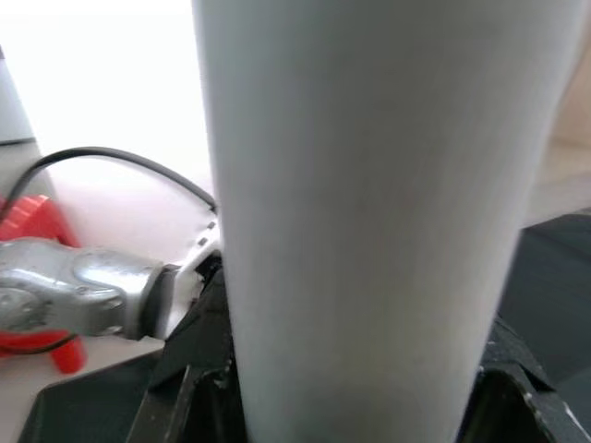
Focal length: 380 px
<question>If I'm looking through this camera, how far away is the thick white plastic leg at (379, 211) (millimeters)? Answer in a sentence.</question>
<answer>The depth of the thick white plastic leg at (379, 211) is 48 millimeters.</answer>
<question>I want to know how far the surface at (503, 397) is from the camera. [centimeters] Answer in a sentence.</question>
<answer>The z-distance from the camera to the surface at (503, 397) is 6.2 centimeters.</answer>
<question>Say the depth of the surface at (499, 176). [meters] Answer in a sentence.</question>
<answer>Measured from the camera, the surface at (499, 176) is 0.047 meters away.</answer>
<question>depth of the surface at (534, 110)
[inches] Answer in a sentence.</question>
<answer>In camera coordinates, the surface at (534, 110) has a depth of 1.7 inches.</answer>
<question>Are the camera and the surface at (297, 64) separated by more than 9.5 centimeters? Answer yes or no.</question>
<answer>no</answer>
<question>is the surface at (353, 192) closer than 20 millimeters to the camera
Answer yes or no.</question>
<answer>no</answer>
